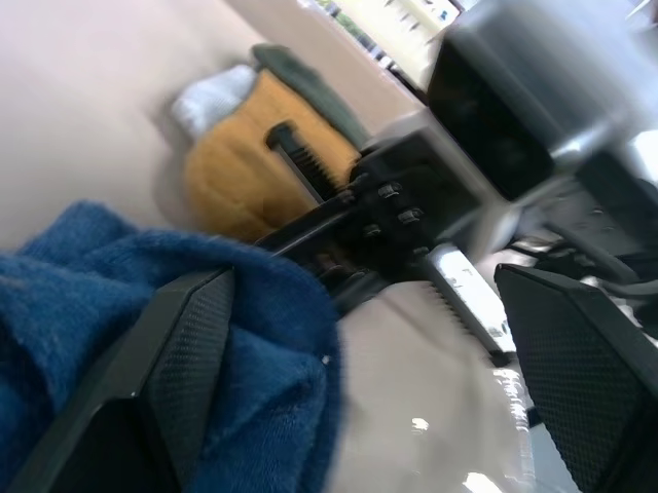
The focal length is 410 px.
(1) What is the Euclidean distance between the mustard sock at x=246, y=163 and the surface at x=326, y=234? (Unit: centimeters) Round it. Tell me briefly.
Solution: Somewhere around 6 cm.
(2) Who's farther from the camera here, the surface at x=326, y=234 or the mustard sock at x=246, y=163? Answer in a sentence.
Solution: That would be the mustard sock at x=246, y=163.
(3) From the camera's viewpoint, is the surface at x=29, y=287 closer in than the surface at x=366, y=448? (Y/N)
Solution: Y
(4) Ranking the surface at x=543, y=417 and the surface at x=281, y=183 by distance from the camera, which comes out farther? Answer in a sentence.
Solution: The surface at x=281, y=183 is farther.
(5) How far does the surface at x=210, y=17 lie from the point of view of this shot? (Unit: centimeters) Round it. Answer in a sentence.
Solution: It's roughly 30 cm from the lens.
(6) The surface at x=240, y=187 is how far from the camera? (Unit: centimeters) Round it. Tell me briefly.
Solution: Approximately 16 cm.
